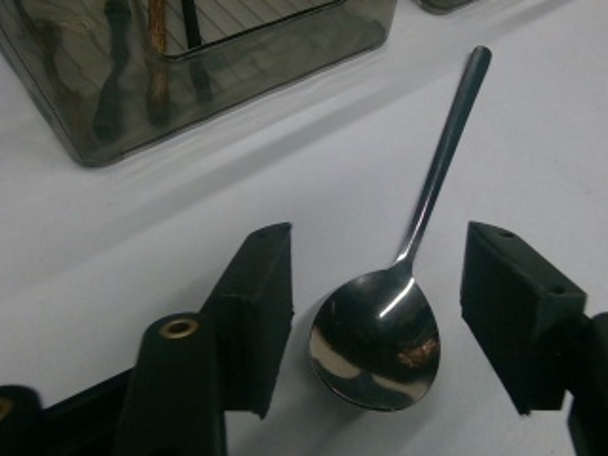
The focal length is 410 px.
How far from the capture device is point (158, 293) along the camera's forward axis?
0.429 feet

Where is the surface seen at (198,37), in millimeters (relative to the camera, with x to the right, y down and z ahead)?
(-46, -85, 188)

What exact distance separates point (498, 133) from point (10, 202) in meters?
0.188

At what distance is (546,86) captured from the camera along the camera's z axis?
194mm

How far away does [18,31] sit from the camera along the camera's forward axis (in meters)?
0.110

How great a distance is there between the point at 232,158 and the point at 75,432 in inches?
4.39

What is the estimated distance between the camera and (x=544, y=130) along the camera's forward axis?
0.178m

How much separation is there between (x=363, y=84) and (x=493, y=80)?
0.066 metres

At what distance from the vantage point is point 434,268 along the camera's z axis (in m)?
0.139

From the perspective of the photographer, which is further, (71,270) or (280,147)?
(280,147)

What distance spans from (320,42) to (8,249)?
134 mm

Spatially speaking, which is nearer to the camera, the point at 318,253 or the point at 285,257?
the point at 285,257

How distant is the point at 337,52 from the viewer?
0.184 m

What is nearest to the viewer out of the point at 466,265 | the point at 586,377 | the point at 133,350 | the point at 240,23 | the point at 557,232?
the point at 586,377

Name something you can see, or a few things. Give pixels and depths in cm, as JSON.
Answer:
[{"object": "metal spoon", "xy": [386, 329], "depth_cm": 9.6}]

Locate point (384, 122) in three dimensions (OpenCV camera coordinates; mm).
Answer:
(35, -45, 174)

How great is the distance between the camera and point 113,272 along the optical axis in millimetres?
134

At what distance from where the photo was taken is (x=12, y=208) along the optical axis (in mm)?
144
